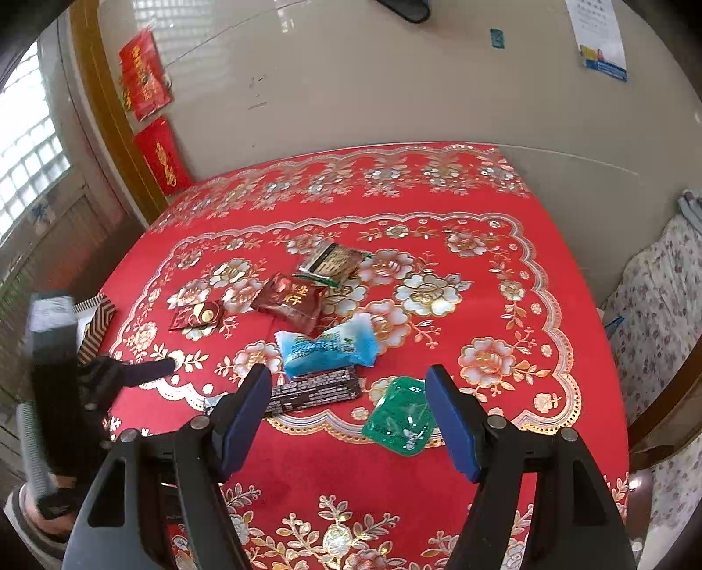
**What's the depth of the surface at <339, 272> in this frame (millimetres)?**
Approximately 263 mm

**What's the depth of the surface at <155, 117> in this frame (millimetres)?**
Approximately 501 mm

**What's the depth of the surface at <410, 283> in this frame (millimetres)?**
Approximately 264 mm

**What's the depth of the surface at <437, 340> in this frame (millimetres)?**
Approximately 217 mm

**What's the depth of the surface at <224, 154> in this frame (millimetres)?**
Approximately 602 mm

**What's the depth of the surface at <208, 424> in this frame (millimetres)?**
Approximately 71 mm

